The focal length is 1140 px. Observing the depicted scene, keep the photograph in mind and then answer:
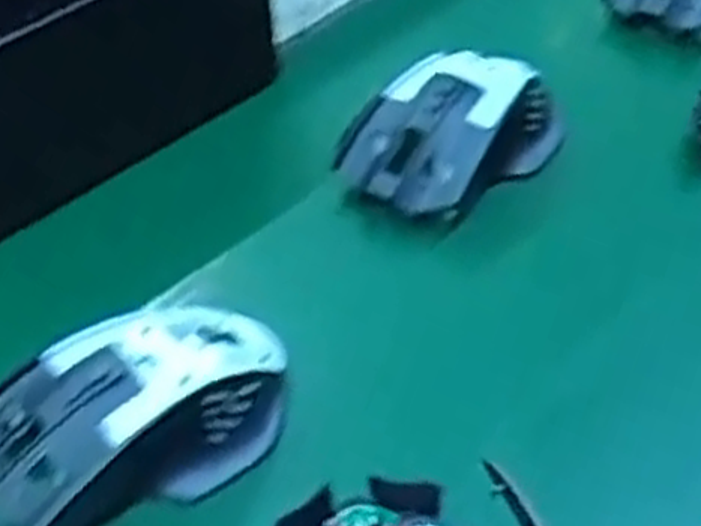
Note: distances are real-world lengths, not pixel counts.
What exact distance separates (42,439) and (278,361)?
3.50 inches

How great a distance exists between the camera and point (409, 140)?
471mm

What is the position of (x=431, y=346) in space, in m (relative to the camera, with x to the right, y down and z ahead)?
(0.036, 0.038, 0.519)

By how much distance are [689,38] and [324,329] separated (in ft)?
0.751

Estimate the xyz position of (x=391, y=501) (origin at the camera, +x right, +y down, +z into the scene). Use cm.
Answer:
(1.3, 7.8, 37.3)

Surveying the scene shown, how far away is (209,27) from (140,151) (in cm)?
6.3

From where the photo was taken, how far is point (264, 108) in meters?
0.548

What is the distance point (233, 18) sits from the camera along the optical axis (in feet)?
1.685

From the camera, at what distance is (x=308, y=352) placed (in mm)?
509

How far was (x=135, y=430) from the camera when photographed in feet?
1.198

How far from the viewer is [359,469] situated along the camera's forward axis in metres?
0.530

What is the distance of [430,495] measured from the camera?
1.213 feet

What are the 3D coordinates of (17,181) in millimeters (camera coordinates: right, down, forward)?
(-143, -35, 478)

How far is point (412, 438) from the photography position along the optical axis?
53.8 centimetres

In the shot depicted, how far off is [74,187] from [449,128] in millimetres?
166

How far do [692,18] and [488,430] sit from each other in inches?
8.51

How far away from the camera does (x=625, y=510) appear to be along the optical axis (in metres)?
0.560
